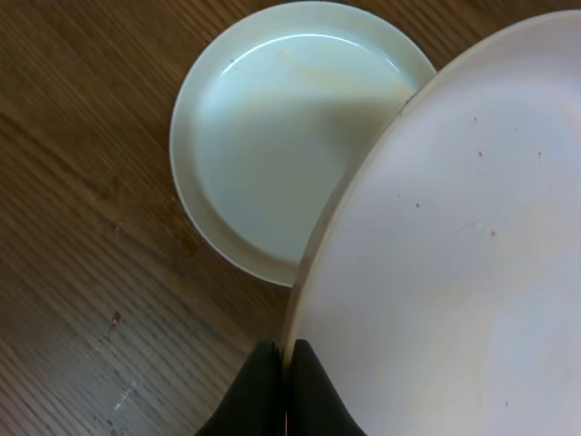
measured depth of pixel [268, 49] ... 0.26 metres
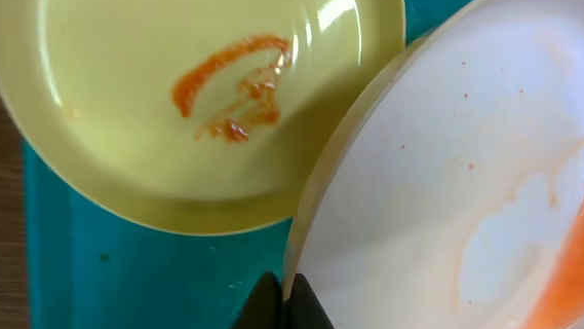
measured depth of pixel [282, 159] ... 0.19 metres
